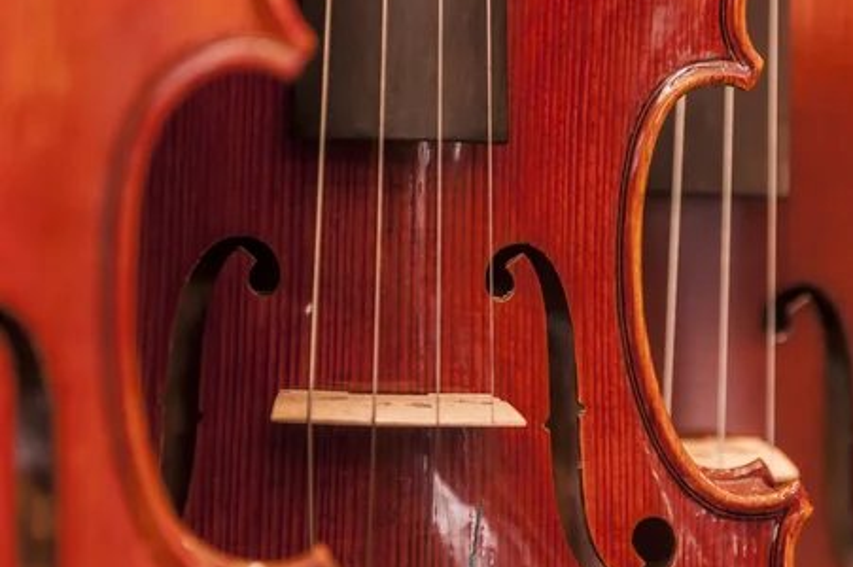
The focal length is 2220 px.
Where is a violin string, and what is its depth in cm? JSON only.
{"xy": [725, 269], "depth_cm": 49.2}
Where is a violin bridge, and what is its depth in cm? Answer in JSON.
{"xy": [396, 409], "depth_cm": 38.6}
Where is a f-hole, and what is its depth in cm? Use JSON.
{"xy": [566, 433], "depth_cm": 40.0}
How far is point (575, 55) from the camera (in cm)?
41.1
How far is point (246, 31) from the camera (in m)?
0.34
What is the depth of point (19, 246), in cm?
32.8
